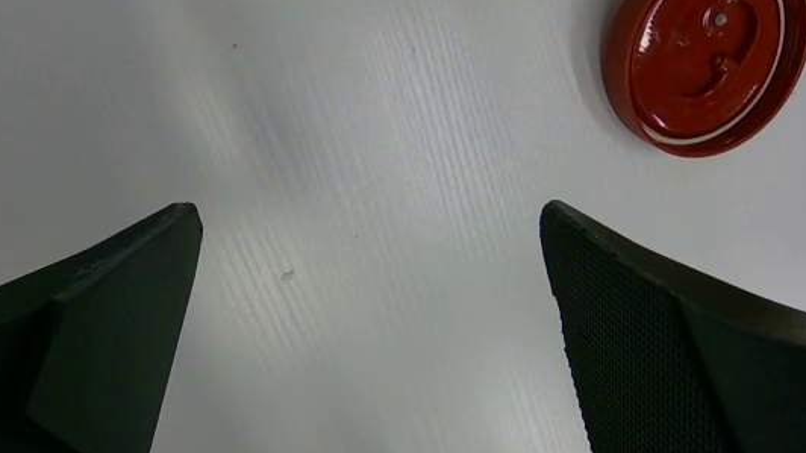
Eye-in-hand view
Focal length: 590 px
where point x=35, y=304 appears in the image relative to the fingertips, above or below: below
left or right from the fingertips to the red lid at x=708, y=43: right
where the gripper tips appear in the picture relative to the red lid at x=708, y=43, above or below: below
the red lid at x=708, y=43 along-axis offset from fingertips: 17.3 cm
